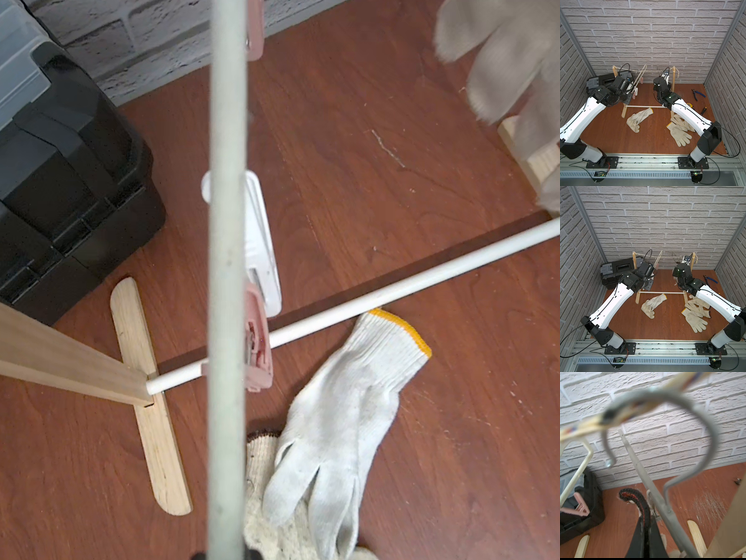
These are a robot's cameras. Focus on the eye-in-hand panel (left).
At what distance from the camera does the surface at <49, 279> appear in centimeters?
Around 35.4 cm.

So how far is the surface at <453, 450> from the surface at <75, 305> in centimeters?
Around 39.5 cm.

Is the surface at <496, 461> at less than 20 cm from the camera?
No.

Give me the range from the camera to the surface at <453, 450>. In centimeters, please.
Around 37.7 cm.

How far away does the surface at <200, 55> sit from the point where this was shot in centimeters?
Around 53.4 cm.

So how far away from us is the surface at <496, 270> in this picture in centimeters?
Around 42.3 cm.

